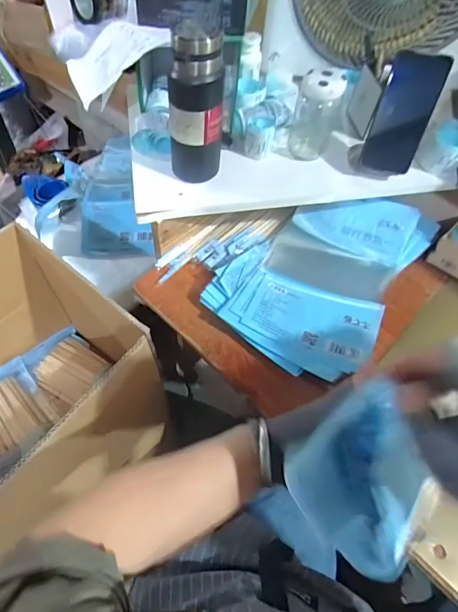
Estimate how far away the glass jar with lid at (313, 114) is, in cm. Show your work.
Edge pixels: (327, 68), (306, 161)
Real size ≈ 15.8 cm
Size in the image = √((327 − 306)² + (161 − 68)²) = 95 px
Focal length ≈ 380 px
Distance from the camera = focal length × real size / size in the image = 380 × 15.8 / 95 = 63.2 cm
